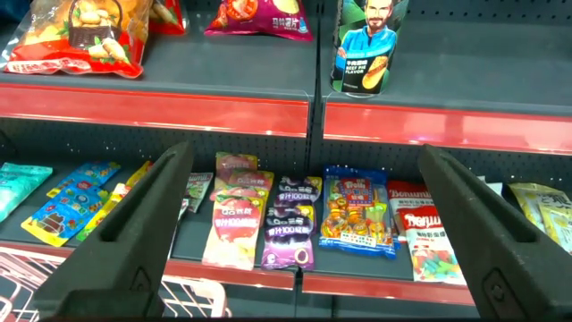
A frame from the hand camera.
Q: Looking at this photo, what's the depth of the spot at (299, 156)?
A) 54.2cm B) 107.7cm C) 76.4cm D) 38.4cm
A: C)
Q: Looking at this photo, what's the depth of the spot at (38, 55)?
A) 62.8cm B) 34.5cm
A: B)
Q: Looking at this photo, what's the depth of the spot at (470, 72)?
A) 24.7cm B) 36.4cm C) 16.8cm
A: B)
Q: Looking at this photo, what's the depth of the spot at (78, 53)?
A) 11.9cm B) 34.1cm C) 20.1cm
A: B)
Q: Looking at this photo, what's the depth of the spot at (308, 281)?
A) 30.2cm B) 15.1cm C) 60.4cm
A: C)
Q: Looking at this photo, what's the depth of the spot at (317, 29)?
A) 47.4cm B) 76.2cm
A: A)
